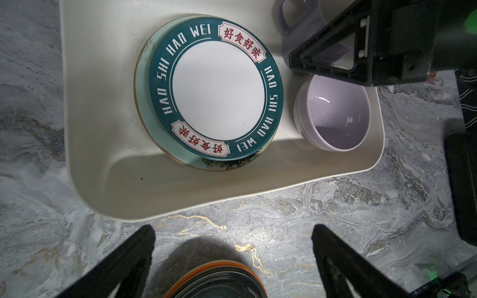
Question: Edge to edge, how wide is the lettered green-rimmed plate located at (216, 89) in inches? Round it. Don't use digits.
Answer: Seven inches.

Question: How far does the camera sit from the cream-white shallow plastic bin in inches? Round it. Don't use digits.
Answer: Eight inches.

